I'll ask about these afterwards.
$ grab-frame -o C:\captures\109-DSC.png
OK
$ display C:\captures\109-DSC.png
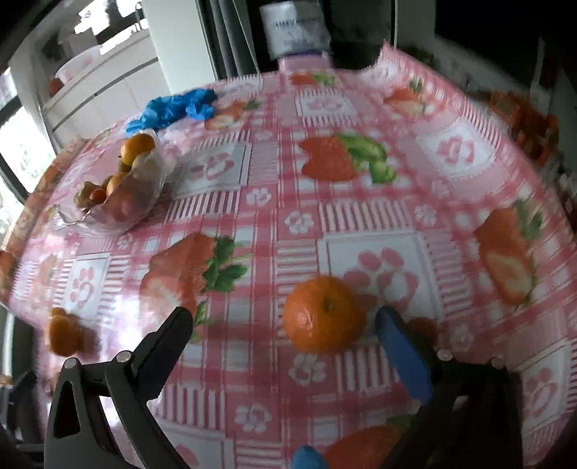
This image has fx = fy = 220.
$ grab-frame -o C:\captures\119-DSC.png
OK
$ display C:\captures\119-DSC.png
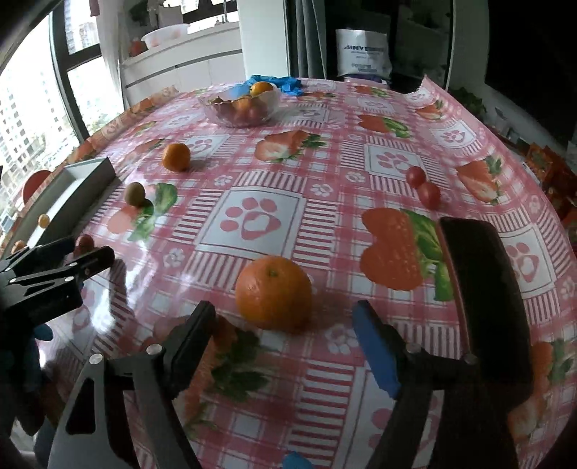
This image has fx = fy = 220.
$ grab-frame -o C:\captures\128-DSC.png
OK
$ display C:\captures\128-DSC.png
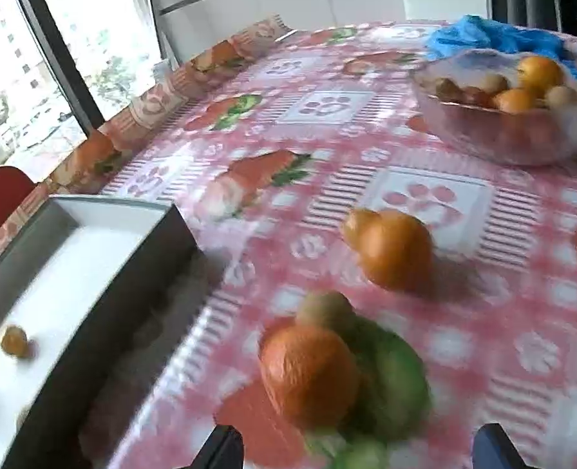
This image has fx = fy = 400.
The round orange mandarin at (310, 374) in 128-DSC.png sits 4.9 in from the camera.
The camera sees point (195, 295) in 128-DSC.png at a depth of 8.6 in.
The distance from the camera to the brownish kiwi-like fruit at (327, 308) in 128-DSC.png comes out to 6.3 in.
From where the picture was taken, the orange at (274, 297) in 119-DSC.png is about 3.9 in away.
